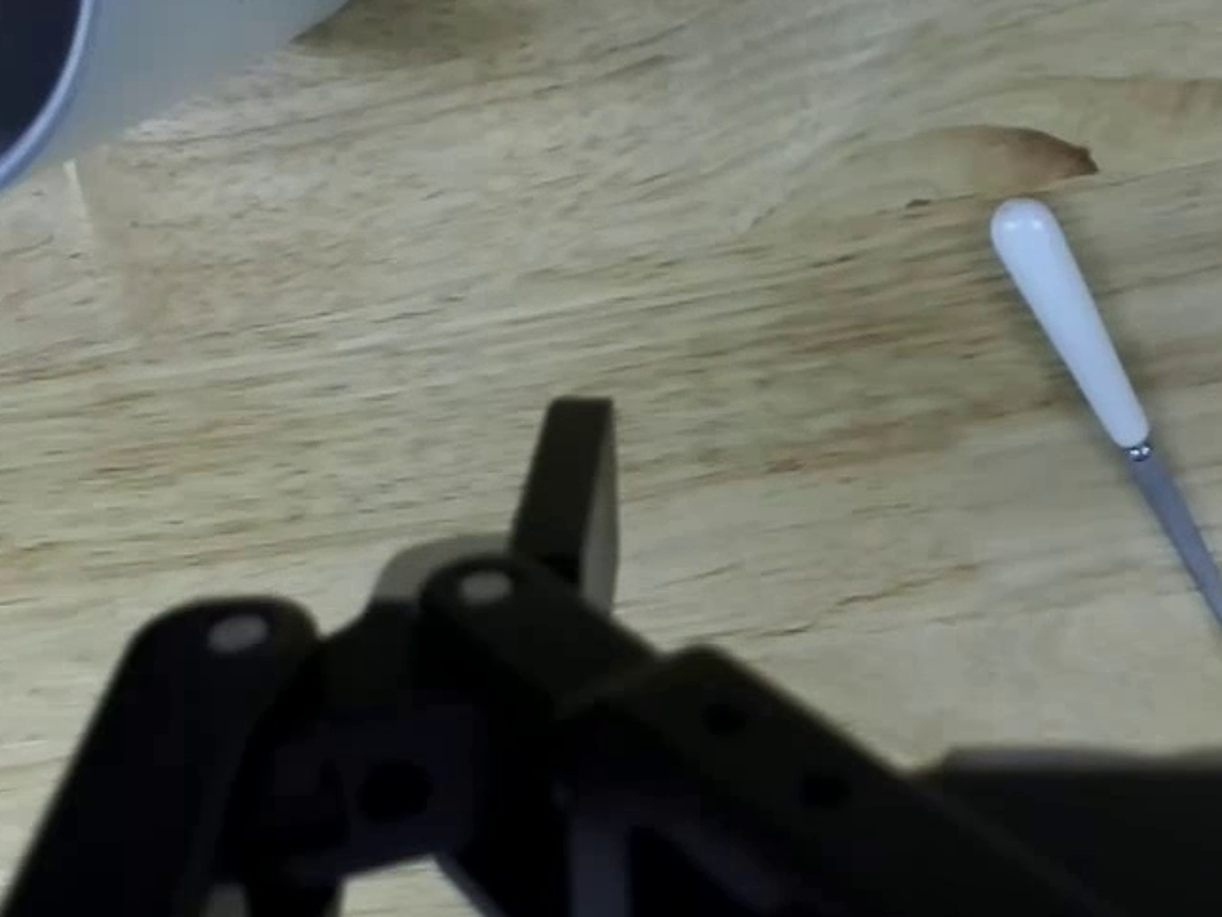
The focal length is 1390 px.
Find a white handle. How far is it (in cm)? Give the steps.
Pixel: (1029, 238)
Endpoints: (1009, 201), (1132, 447)
Size in pixels = √((1132 - 1009)² + (447 - 201)²) = 275 px
Physical size ≈ 6.1 cm
Depth = focal length · physical size / size in pixels = 1390 · 6.1 / 275 = 30.8 cm
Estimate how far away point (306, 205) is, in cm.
31.2
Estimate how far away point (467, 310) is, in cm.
31.6
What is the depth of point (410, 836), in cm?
11.5
